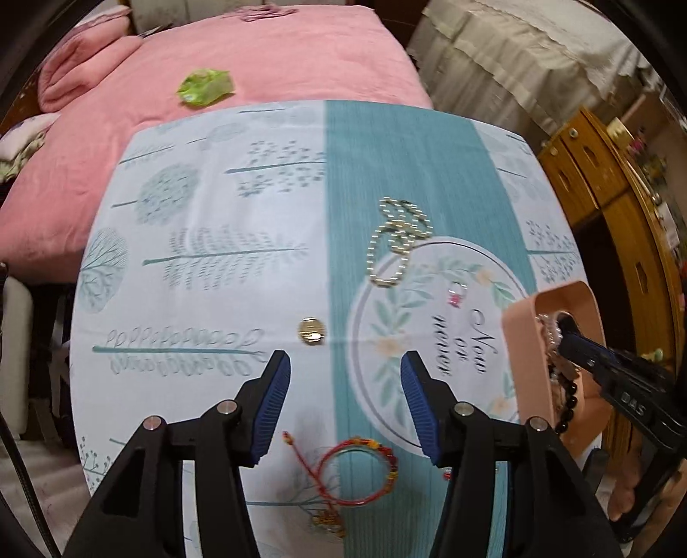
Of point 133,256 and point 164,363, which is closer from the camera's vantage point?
point 164,363

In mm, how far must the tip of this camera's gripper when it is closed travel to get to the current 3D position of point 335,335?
75

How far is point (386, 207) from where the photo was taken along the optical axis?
247mm

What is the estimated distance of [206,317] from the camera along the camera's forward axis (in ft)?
0.650

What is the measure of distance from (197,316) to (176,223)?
10.2 cm

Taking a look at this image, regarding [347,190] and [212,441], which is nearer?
[212,441]

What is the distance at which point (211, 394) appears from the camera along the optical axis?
180 mm

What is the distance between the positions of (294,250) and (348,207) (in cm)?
6.7

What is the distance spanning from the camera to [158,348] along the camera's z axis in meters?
0.185

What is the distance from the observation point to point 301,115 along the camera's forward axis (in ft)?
0.925

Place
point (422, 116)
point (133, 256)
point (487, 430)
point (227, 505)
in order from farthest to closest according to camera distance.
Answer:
point (422, 116)
point (133, 256)
point (487, 430)
point (227, 505)

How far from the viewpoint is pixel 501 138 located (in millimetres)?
323

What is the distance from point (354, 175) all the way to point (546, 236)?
26.4 cm

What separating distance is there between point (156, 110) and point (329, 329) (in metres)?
0.739

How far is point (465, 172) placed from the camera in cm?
28.0

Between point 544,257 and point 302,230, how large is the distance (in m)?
0.289

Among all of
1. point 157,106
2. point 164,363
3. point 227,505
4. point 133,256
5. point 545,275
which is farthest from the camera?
point 157,106

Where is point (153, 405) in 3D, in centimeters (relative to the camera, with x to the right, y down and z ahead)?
(-16.2, 9.8, 16.9)

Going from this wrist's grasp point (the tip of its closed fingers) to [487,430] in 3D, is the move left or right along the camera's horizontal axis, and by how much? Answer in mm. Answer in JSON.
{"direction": "right", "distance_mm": 45}

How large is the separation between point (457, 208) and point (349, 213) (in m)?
0.122

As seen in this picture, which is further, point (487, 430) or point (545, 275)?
point (545, 275)

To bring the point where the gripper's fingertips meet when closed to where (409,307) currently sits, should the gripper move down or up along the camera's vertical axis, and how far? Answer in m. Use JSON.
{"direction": "up", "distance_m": 0.021}

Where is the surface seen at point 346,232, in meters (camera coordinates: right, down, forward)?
(0.004, -0.053, 0.234)

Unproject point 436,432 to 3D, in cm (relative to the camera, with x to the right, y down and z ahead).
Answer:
(3.0, 4.4, 7.1)

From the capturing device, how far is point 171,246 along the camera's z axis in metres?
0.213

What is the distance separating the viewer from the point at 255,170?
0.813 feet

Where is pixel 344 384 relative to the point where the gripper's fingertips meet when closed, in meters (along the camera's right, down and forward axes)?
(0.002, 0.037, 0.064)
